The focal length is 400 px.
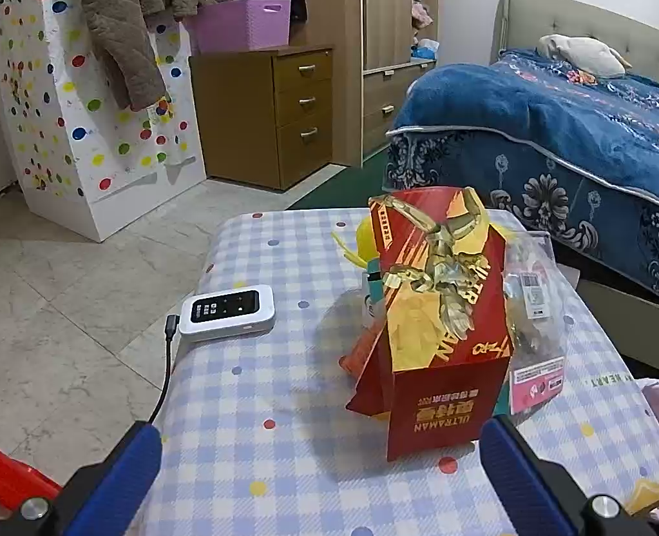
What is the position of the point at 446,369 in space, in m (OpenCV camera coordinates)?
(0.071, 0.060, 0.226)

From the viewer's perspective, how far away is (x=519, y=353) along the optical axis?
11.20 inches

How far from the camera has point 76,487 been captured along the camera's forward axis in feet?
0.22

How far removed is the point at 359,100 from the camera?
5.410 feet

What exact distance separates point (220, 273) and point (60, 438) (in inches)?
25.86

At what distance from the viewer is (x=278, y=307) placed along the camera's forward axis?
40.9cm

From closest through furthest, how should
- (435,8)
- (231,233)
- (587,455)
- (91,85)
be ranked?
(587,455), (231,233), (91,85), (435,8)

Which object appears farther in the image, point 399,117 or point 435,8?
point 435,8

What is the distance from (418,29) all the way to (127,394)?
2.57 m

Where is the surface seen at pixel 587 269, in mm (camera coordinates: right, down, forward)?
(516, -11, 678)

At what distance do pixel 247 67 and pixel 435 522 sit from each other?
1533 mm

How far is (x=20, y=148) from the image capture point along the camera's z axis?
1.38 meters

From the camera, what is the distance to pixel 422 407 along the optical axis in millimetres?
237

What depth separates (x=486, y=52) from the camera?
7.390 ft

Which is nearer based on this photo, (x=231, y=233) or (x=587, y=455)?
(x=587, y=455)

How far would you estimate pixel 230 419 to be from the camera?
0.30 m

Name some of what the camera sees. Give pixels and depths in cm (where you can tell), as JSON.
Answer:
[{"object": "blue checked cloth", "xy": [296, 462], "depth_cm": 26.6}, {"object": "pink card pack", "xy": [537, 384], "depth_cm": 28.5}, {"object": "black cable", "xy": [172, 326]}]

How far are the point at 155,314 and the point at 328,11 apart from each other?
138.5cm
